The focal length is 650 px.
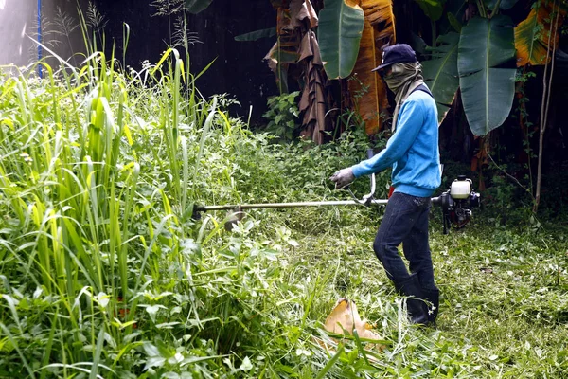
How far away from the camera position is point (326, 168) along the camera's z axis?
6.57 metres

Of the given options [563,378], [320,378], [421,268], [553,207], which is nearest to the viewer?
[320,378]

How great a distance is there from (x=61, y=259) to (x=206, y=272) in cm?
61

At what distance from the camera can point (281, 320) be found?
301 centimetres

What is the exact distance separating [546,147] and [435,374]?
5.75 m

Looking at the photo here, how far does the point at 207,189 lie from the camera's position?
4.09 meters

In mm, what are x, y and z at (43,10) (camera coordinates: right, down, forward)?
(-2969, -2199, 7992)

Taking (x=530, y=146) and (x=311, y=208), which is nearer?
(x=311, y=208)

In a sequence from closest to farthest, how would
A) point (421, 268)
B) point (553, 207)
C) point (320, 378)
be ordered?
point (320, 378) → point (421, 268) → point (553, 207)

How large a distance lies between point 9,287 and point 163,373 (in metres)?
0.64

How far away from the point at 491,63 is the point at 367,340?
14.7ft

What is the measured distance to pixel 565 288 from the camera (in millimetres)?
4832

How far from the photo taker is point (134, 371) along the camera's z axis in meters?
2.40

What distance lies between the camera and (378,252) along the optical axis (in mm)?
4031

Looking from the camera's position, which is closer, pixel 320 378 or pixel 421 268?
pixel 320 378

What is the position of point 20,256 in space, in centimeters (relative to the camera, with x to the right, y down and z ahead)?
(-104, 26, 255)

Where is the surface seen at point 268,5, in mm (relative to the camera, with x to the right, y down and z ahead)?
(-231, -2726, 9602)

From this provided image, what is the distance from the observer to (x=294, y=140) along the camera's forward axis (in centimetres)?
816

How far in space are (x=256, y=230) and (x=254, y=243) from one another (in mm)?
2126

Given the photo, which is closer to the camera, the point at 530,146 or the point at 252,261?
the point at 252,261

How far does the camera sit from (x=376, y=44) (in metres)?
7.55

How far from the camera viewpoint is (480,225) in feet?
22.4

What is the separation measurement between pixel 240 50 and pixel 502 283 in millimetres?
5846
